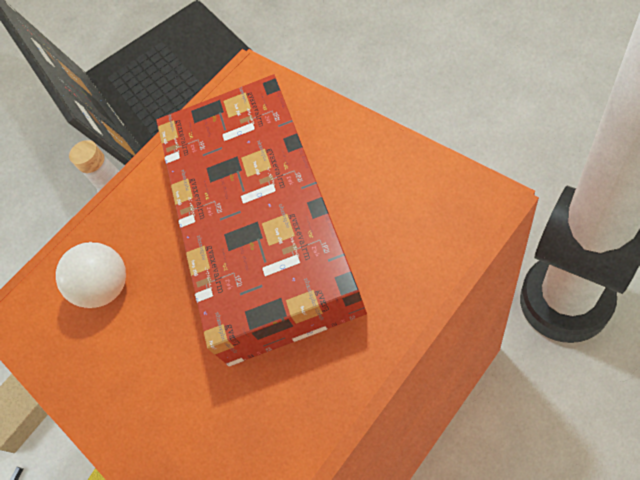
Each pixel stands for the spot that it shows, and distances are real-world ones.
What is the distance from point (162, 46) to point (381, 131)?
0.694 m

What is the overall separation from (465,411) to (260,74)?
411 mm

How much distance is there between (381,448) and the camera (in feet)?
1.247

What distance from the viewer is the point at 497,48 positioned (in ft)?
2.791

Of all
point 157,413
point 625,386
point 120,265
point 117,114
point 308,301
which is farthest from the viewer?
point 117,114

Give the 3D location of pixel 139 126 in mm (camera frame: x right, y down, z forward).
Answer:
(-284, -178, 903)

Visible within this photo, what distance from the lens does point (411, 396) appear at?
36.9 cm

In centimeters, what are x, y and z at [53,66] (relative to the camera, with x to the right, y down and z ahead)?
(-35.4, -23.1, 76.4)

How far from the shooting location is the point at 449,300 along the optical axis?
0.345m

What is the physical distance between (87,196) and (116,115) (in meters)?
0.140

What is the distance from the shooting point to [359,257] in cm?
37.0

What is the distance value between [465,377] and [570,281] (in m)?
0.138

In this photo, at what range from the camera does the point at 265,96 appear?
400 mm

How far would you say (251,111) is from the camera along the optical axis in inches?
15.59

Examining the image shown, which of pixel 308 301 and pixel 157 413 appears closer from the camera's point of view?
pixel 308 301

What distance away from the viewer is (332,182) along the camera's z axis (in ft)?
1.318

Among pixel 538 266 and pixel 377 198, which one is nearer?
pixel 377 198
